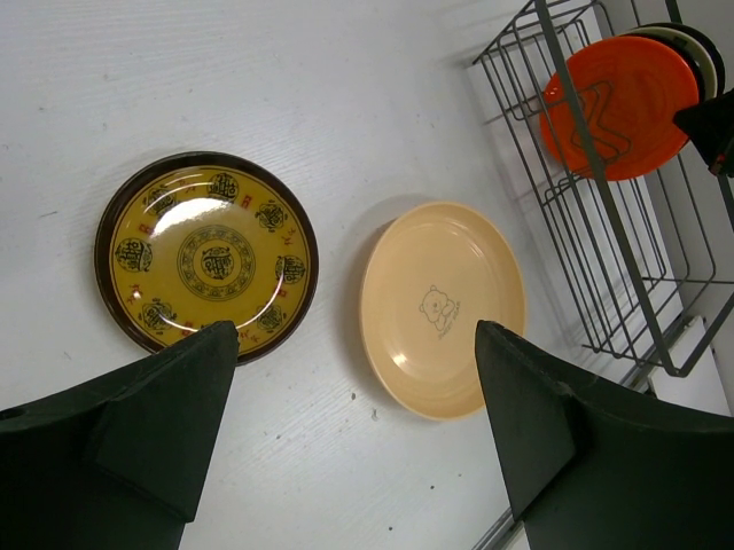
depth excess of the point at [413, 513] over the point at [73, 194] (inches): 5.0
the point at [248, 18] range from camera (inches): 13.6
the point at [383, 407] depth estimate (inches): 15.5
